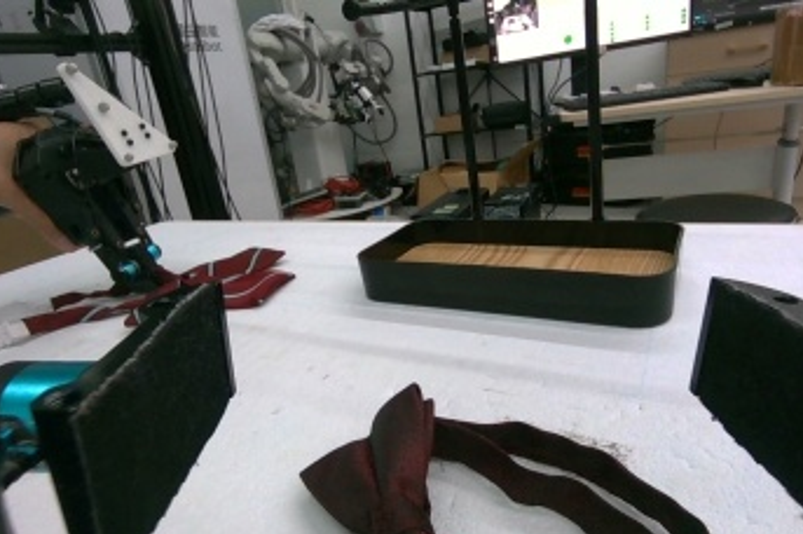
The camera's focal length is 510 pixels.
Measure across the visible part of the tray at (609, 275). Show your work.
Physical span ≈ 18.6 cm
Opposite edges: (361, 268), (674, 275)
Apparent span = √((674 - 361)² + (275 - 268)²) = 313 px
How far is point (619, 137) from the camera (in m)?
2.353
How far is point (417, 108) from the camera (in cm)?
318.8
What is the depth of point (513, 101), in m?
2.995
